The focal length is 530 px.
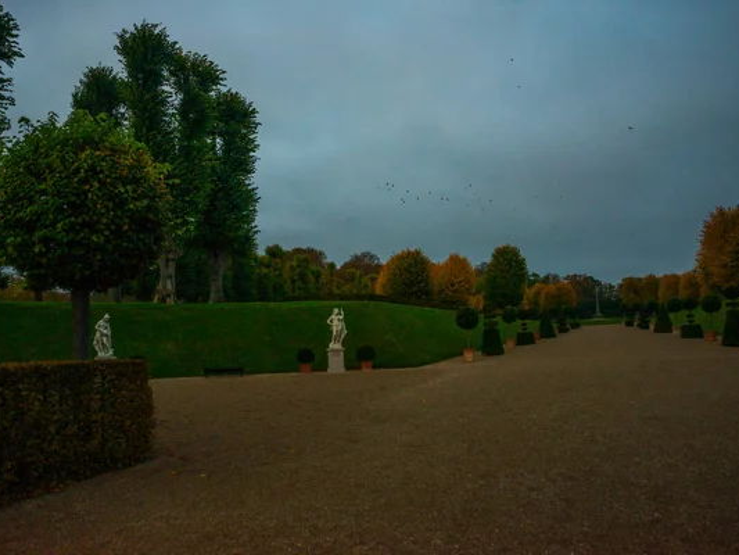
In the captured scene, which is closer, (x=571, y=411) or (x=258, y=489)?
(x=258, y=489)

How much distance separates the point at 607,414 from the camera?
414 inches

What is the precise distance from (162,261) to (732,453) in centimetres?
3036

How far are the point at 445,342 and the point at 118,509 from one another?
28.8 m

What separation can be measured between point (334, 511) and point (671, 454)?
16.3 ft

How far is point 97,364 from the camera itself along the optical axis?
24.9 ft

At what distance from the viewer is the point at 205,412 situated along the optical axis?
1283cm

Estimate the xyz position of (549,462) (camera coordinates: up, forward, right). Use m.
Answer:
(-2.49, 7.23, 2.42)

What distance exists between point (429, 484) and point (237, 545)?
2547 millimetres

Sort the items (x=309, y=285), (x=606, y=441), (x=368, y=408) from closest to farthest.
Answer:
(x=606, y=441) → (x=368, y=408) → (x=309, y=285)

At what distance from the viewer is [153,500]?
6.17m

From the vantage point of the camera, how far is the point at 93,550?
4.69 metres

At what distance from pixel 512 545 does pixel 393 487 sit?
6.49ft

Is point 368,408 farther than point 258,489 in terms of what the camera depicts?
Yes

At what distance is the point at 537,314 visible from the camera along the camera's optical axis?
4421 cm

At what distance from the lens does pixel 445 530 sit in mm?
4935

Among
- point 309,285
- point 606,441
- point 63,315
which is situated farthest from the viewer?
point 309,285

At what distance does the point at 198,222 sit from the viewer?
114 feet

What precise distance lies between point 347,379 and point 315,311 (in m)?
11.1

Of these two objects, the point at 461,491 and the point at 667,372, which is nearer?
the point at 461,491

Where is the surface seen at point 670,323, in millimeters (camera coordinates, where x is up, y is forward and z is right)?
(-4062, 47312, 26276)

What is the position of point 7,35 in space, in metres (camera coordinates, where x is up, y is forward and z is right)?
(14.40, 31.10, -21.54)

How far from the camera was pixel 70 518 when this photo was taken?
5.64m
